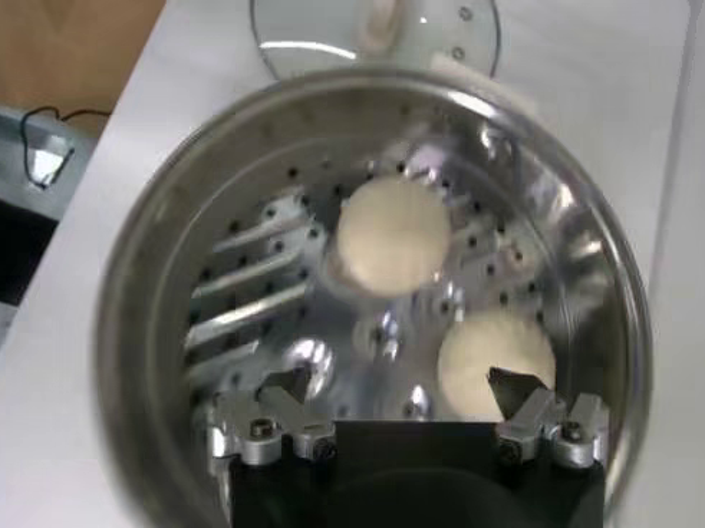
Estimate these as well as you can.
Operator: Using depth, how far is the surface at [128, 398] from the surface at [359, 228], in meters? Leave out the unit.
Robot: 0.156
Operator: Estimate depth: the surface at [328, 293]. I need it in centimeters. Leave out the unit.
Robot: 31.3
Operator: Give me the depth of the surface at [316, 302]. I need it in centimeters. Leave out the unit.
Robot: 31.1
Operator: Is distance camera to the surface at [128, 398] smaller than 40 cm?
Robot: yes
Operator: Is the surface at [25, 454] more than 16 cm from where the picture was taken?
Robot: yes
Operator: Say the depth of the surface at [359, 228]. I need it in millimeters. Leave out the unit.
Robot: 294
